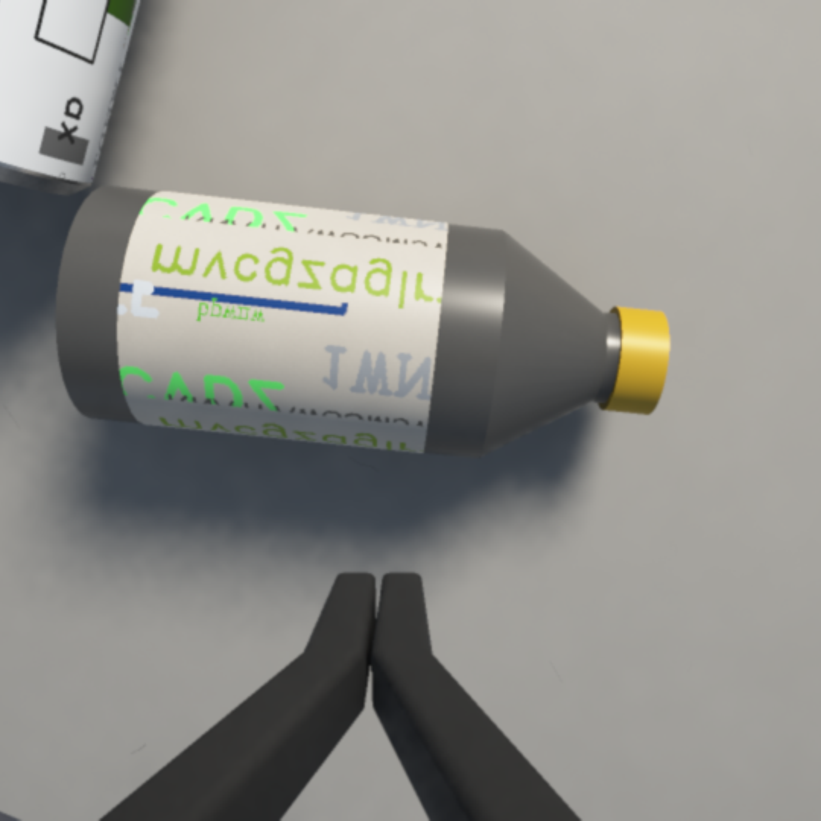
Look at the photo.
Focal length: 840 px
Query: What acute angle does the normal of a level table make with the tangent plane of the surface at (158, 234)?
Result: around 48 deg
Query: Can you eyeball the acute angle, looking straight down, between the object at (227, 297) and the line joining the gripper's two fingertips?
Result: around 6 deg
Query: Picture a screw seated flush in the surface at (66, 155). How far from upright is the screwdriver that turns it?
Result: around 75 deg
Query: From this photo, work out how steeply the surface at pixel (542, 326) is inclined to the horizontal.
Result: around 38 deg
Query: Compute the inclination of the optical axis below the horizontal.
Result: around 78 deg
